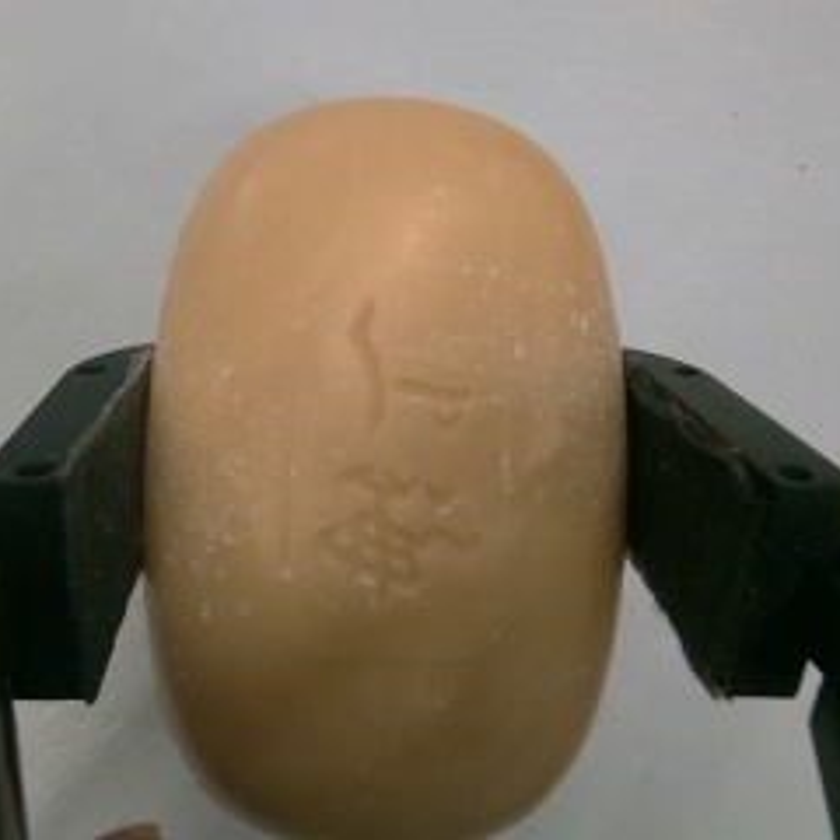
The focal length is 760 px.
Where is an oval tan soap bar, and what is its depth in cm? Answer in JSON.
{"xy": [386, 428], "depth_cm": 8.1}
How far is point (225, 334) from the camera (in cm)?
8.8
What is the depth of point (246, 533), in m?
0.08
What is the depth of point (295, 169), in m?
0.09
